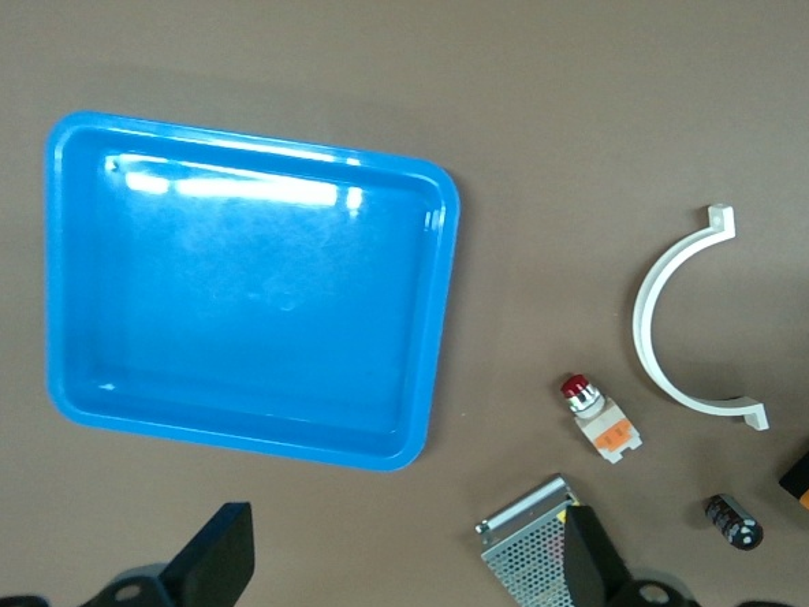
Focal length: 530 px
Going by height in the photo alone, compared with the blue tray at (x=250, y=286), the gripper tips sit lower.
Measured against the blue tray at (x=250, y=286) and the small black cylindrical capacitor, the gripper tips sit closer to the blue tray.
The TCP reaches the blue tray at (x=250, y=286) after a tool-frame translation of 15.8 cm to the left, 7.7 cm up and 30.7 cm forward.
